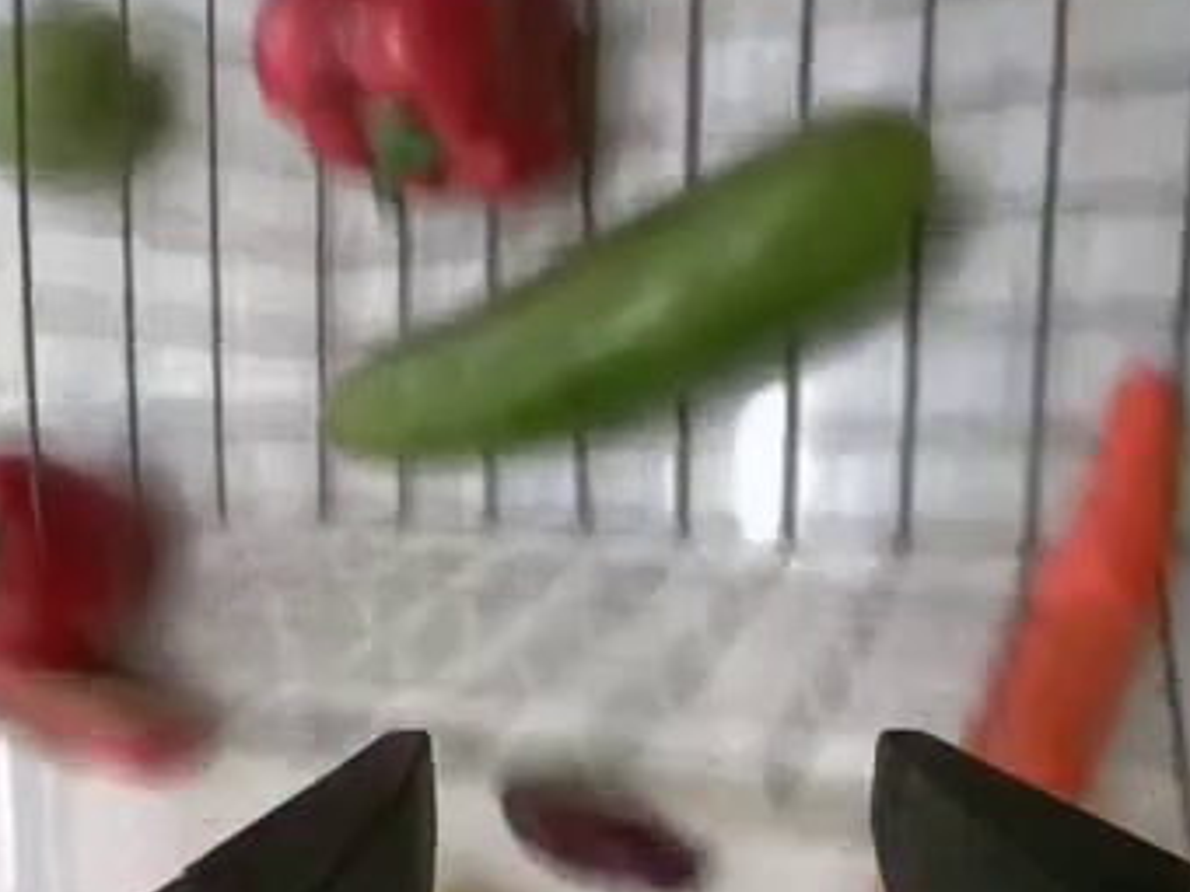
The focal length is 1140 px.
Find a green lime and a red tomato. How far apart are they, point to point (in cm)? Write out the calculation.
Green lime: pixel (92, 89), depth ≈ 33.4 cm
Red tomato: pixel (29, 540), depth ≈ 33.2 cm
Difference across the image ≈ 13.5 cm
Depth difference = 33.4 - 33.2 = 0.2 cm
Total distance = sqrt(difference across the image^2 + depth difference^2) = sqrt(13.5^2 + 0.2^2) = 13.5 cm
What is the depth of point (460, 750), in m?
0.34
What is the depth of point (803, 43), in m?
0.28
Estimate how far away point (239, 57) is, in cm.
34.8
